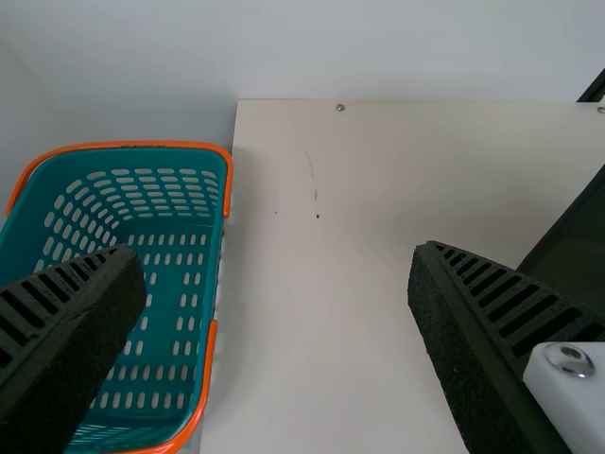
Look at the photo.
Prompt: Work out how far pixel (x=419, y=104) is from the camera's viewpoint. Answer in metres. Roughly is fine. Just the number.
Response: 0.61

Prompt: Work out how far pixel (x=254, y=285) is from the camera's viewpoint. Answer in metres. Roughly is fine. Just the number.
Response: 0.46

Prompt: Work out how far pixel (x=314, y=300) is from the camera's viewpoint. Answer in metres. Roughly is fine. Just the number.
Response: 0.45

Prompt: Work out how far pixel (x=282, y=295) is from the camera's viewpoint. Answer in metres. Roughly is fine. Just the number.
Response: 0.45

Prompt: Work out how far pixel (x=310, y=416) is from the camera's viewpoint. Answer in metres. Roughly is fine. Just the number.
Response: 0.39

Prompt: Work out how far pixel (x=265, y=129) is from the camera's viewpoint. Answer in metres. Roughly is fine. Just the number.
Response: 0.58

